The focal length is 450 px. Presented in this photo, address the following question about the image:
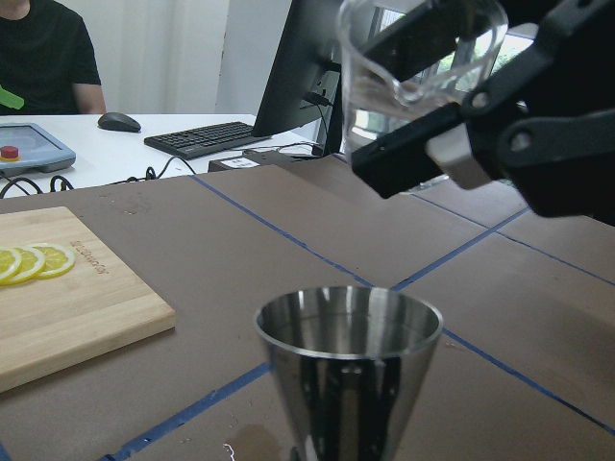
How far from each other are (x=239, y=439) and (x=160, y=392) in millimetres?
72

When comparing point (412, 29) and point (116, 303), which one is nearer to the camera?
point (412, 29)

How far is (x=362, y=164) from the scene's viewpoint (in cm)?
14.5

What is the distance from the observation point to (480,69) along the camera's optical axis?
128mm

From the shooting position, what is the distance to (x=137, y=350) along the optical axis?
0.37 meters

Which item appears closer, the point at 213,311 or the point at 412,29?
the point at 412,29

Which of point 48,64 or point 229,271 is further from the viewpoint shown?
point 48,64

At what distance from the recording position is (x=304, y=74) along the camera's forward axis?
3.237 feet

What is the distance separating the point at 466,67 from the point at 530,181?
1.76 inches

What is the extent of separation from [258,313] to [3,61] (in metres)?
1.46

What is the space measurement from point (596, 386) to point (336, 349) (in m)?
0.45

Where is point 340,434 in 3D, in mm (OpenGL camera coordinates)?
(8, -48, -106)

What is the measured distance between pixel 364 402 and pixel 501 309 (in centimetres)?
53.0

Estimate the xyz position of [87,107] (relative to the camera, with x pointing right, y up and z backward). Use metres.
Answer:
(-0.690, 0.395, -1.399)

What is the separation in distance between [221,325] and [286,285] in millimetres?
109

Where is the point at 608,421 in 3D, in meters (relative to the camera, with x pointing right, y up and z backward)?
(0.286, -0.179, -0.422)

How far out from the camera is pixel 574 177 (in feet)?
0.33

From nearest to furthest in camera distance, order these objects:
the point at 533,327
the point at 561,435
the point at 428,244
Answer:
1. the point at 561,435
2. the point at 533,327
3. the point at 428,244

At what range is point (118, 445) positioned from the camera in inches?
11.57

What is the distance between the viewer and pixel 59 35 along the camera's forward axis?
129.5 cm

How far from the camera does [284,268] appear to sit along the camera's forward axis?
546mm

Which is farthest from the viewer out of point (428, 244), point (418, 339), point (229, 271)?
point (428, 244)

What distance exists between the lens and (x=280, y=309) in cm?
13.3
